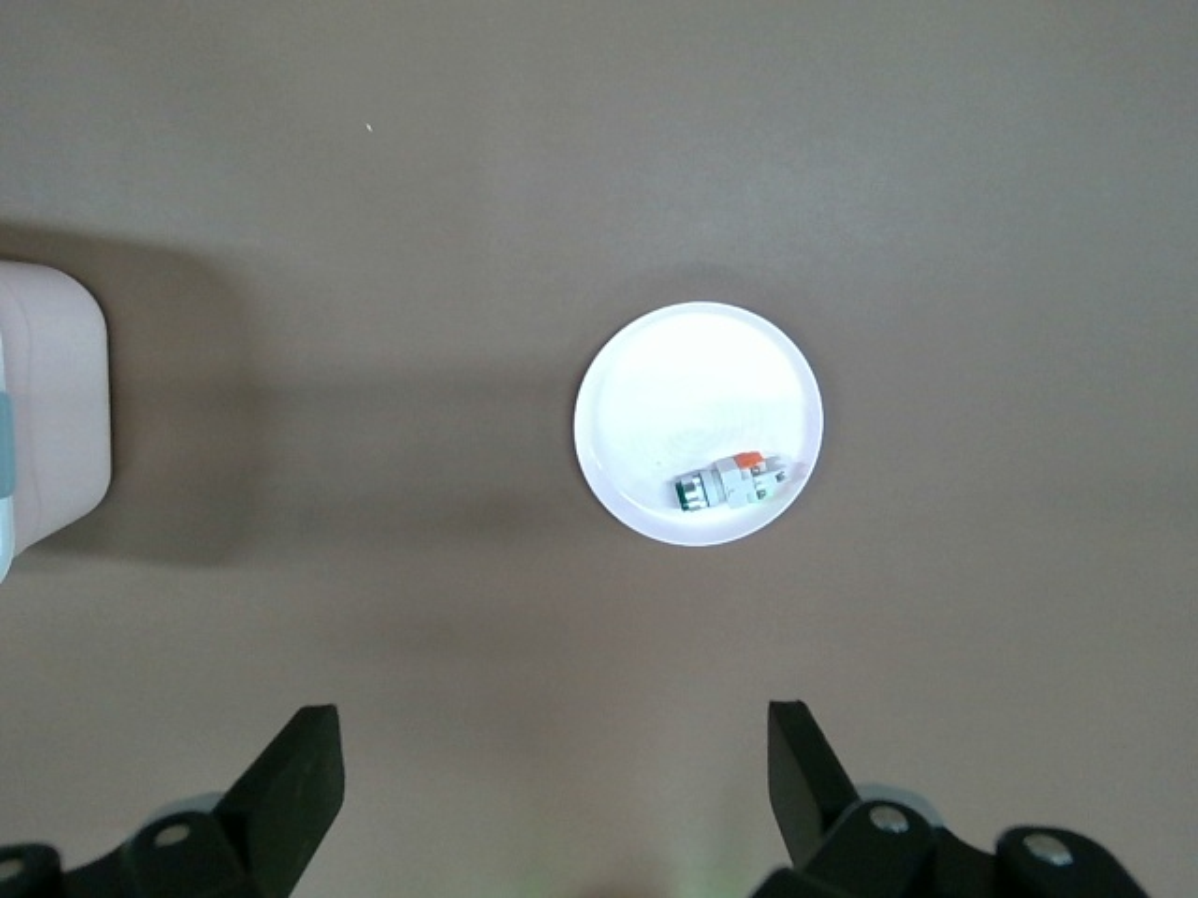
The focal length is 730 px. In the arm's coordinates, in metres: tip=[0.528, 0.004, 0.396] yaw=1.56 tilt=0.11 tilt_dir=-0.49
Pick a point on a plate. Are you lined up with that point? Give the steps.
Plate: at (701, 384)
Spot straight below the gripper: (611, 417)
Error right in the picture ≈ 0.068 m
Error up in the picture ≈ 0.025 m
Picture right, in the arm's axes = (cos(yaw), sin(yaw)) = (cos(1.56), sin(1.56)) = (0.011, 1.000)
Picture up, in the arm's axes = (-sin(yaw), cos(yaw)) = (-1.000, 0.011)
Move = error right × picture right + error up × picture up = 0.068 × (0.011, 1.000) + 0.025 × (-1.000, 0.011) = (-0.024, 0.068) m
Target = tip + move = (0.528, 0.004) + (-0.024, 0.068) = (0.504, 0.072) m
Length of the move = √((-0.024)² + 0.068²) = 0.072 m
Lined up (within 0.02 m)? 0.072 ≥ 0.02, so no
